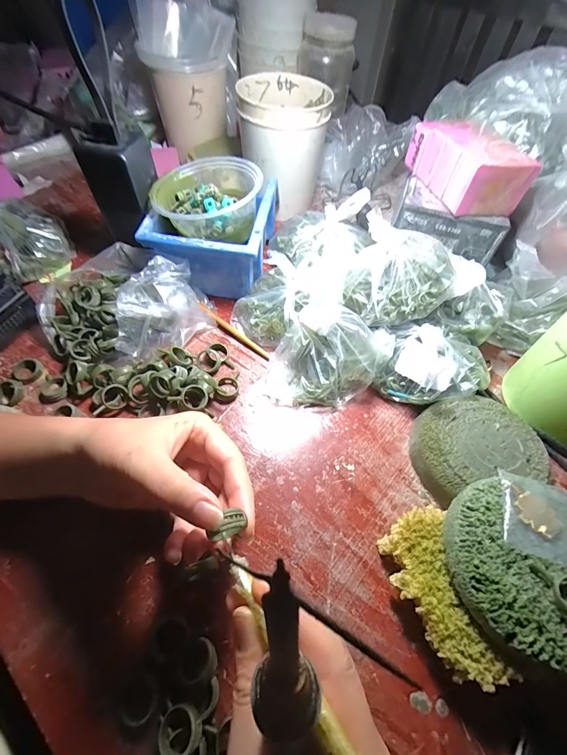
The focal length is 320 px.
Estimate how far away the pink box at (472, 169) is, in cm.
34.5
